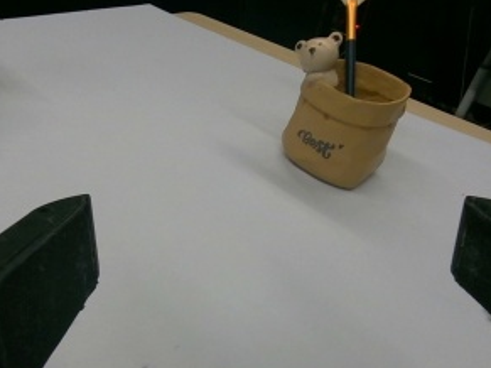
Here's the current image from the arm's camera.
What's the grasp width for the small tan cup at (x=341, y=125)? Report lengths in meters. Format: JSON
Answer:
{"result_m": 0.073}
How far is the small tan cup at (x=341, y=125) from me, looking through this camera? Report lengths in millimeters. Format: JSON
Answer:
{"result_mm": 259}
